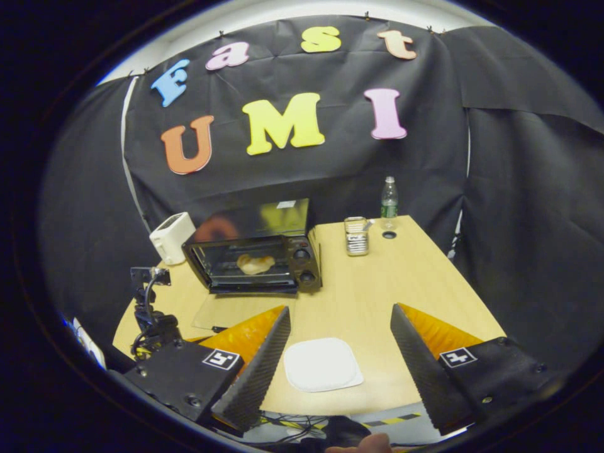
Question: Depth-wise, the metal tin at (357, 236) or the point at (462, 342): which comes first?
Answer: The point at (462, 342).

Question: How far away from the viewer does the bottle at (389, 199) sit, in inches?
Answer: 25.9 in.

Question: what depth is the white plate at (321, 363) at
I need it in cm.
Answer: 29.8 cm.

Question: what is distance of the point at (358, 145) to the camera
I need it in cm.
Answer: 76.4 cm.

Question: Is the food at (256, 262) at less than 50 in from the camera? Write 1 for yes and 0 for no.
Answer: 1

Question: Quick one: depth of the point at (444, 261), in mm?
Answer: 471 mm.

